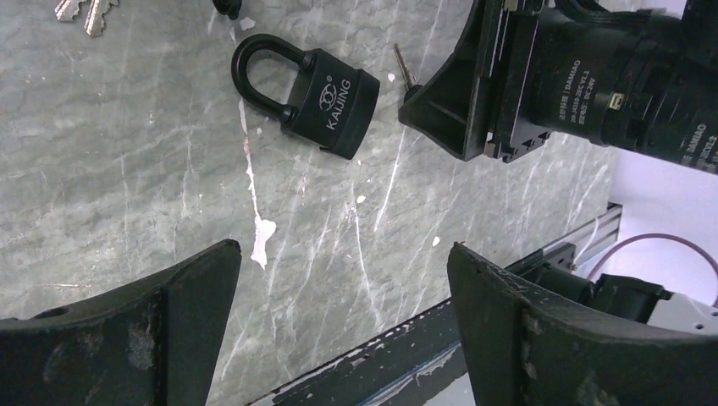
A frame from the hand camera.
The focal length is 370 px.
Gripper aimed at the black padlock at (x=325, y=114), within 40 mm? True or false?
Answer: true
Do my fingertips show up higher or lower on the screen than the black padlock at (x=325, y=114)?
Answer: lower
